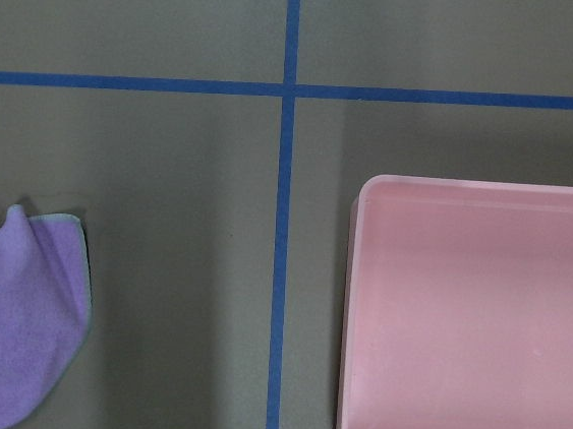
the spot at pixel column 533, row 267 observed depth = 0.369m.
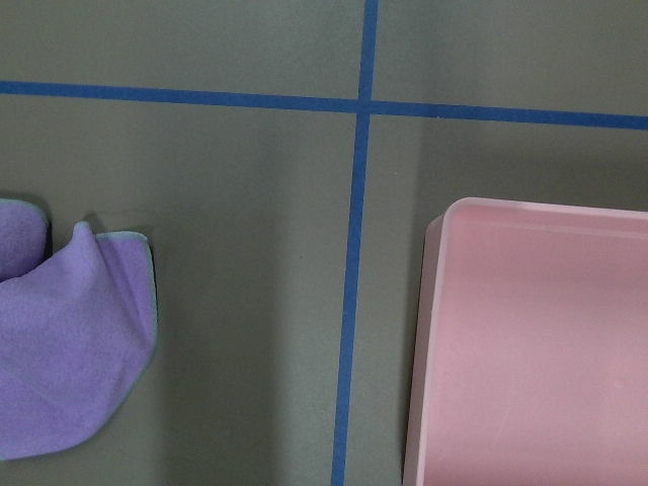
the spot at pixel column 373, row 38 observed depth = 0.351m.
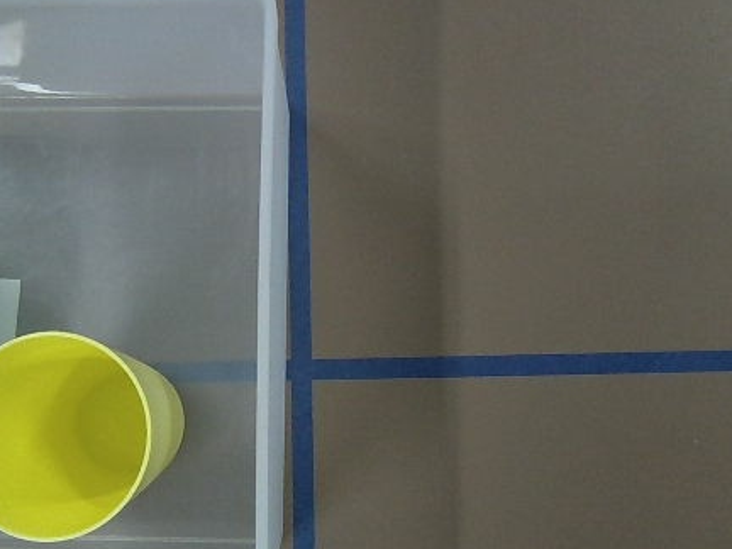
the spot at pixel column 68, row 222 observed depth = 0.379m.
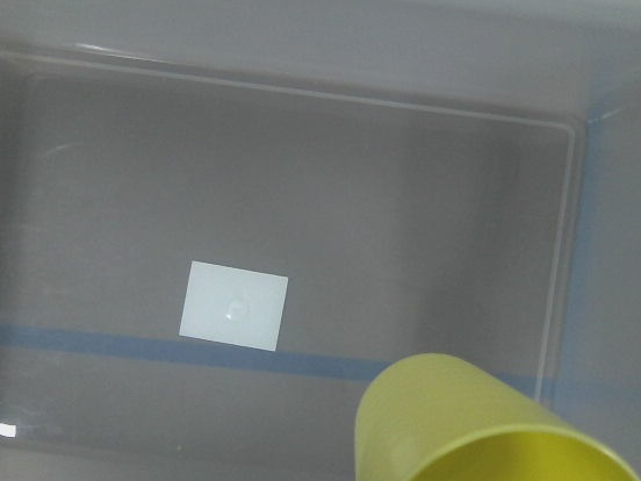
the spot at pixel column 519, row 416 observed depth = 0.163m.
